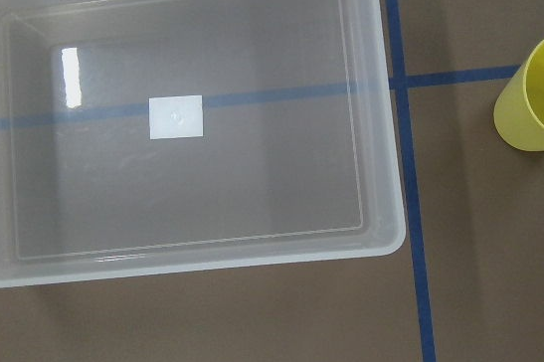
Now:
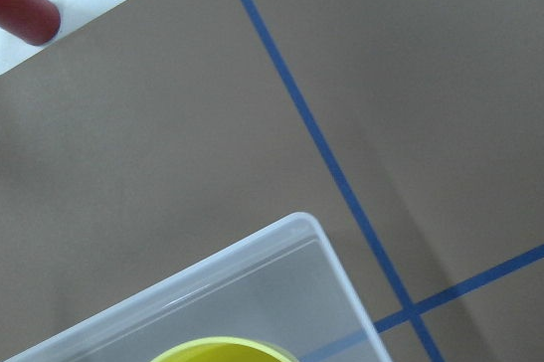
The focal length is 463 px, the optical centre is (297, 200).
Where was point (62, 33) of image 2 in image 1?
out of view
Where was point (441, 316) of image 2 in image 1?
[428, 96]
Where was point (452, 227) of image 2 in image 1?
[473, 16]
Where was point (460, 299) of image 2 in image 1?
[453, 86]
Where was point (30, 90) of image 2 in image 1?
out of view
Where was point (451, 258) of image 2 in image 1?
[460, 44]
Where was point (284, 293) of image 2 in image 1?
[281, 23]
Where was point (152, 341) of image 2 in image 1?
[125, 25]
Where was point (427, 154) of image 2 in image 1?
out of view
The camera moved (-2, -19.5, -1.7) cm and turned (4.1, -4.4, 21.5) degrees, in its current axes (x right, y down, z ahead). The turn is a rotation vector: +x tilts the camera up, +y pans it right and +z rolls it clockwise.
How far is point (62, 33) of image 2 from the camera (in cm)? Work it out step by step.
Match in image 1: out of view, so can't triangulate
Estimated depth ≈ 59.2 cm
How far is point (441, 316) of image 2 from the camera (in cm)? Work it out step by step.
Match in image 1: (428, 96)
Lens distortion: small
Corrected for the turn = (428, 96) rotated by (-4.1, 4.4, -21.5) degrees = (422, 80)
Parallax in y = 80 − 316 = -236 px
Pixels from centre = 80 − 200 = -120 px
Depth = (focal length × move down − pixels from centre × move ahead) / parallax = (463 × (-19.5) − (-120) × (-1.7)) / (-236) = (-9028.5 − 204) / (-236) = -9232.5 / (-236) = 39.1 cm
